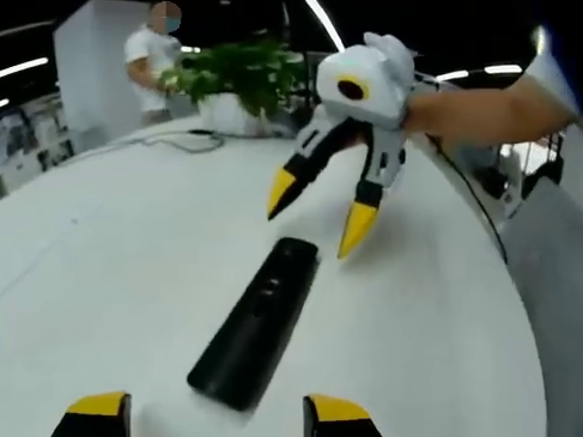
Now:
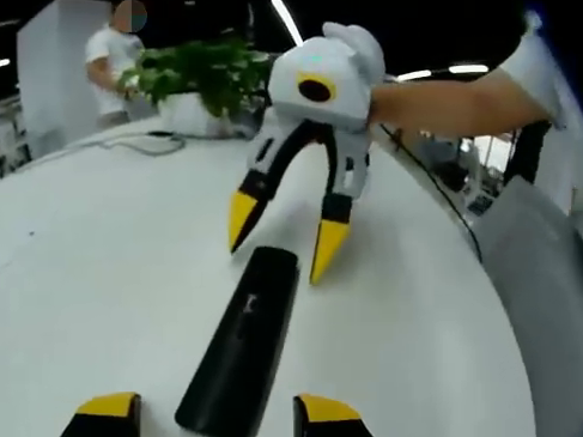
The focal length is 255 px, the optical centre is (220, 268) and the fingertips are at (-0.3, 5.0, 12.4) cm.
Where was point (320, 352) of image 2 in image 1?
[333, 335]
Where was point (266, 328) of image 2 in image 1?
[280, 310]
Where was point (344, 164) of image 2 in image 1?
[379, 157]
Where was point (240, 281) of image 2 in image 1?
[261, 267]
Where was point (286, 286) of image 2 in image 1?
[306, 272]
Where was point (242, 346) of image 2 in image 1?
[257, 323]
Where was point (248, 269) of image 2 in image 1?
[271, 256]
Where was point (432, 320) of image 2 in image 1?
[453, 316]
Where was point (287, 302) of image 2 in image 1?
[306, 286]
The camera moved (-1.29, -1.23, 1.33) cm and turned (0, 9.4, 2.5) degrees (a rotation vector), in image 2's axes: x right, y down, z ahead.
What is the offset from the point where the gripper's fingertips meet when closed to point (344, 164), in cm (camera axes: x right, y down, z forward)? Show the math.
Same point in image 1: (379, 157)
Lens distortion: too large to triangulate
Estimated depth ~ 17.4 cm
Right of the camera ~ 9.8 cm
Down from the camera ~ -8.3 cm
From the fingertips = (right, down, depth) - fingertips = (9.8, -8.3, 17.4) - (-0.3, 5.0, 12.4) = (10.1, -13.3, 5.0) cm
Between the fingers? no
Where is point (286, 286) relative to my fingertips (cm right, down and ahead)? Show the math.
Same point in image 1: (306, 272)
Lens distortion: too large to triangulate
Estimated depth ~ 18.0 cm
Right of the camera ~ 4.8 cm
Down from the camera ~ 1.4 cm
From the fingertips = (right, down, depth) - fingertips = (4.8, 1.4, 18.0) - (-0.3, 5.0, 12.4) = (5.1, -3.6, 5.6) cm
Between the fingers? no
